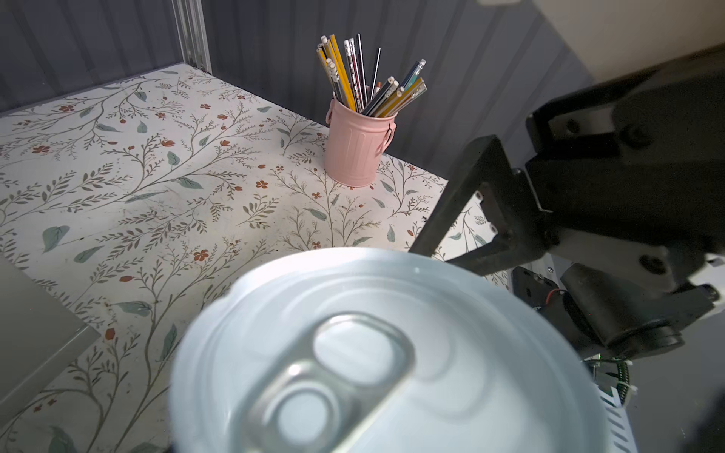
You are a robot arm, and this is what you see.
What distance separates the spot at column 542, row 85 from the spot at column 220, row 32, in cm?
63.4 cm

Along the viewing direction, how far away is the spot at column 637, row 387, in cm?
31.7 cm

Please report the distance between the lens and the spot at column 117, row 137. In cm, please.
35.6 cm

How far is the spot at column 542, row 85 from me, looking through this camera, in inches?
16.4 in

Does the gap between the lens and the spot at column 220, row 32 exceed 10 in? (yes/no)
yes

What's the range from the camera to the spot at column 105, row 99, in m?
0.397 m

